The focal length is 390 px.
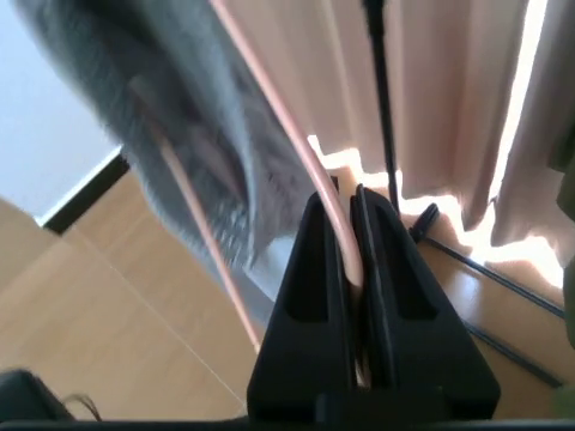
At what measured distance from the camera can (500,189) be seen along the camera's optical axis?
0.882 m

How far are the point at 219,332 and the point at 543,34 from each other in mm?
1101

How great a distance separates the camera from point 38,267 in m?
1.621

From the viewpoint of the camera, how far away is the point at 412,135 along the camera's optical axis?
984 mm

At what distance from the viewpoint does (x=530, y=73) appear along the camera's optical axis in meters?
0.581

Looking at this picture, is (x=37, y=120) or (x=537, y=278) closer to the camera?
(x=537, y=278)

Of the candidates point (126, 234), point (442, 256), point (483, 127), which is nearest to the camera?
point (483, 127)

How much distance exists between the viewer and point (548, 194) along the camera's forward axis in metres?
0.819

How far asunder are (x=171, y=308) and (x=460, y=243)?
94.4cm

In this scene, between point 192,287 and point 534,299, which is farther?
point 192,287

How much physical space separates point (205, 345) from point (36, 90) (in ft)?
3.412

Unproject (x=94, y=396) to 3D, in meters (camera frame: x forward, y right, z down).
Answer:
(1.267, -0.604, 0.570)

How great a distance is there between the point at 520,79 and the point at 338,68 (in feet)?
1.460

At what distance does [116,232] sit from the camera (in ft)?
5.131

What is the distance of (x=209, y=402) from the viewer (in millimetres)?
1140

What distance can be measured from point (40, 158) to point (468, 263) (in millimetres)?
1509

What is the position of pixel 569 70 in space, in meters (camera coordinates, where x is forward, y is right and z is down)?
(0.547, 0.418, -0.217)

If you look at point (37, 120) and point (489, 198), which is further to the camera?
point (37, 120)

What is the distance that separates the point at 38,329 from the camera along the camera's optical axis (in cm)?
146.9

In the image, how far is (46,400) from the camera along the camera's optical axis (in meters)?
0.428

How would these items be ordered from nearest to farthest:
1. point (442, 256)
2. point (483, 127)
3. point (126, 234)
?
point (483, 127)
point (442, 256)
point (126, 234)

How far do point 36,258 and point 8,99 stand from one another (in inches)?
25.03

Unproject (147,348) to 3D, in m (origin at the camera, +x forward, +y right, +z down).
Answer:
(1.290, -0.446, 0.430)
